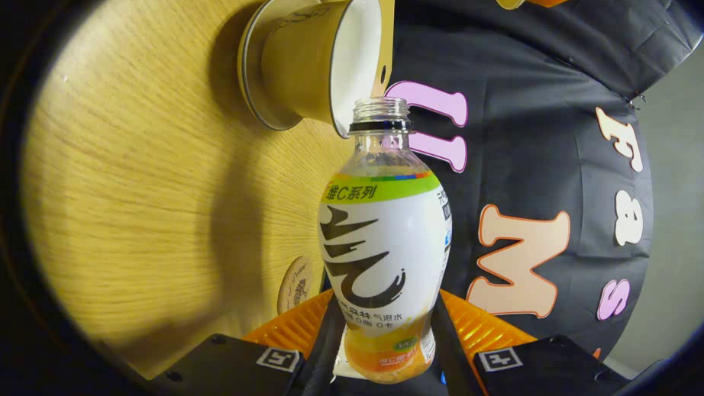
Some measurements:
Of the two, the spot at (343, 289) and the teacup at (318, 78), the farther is the spot at (343, 289).
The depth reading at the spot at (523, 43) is 22 inches.
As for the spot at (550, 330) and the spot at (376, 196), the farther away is the spot at (550, 330).
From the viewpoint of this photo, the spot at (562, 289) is 20 inches away.
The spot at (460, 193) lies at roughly 25 inches from the camera.
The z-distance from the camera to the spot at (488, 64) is 24 inches.
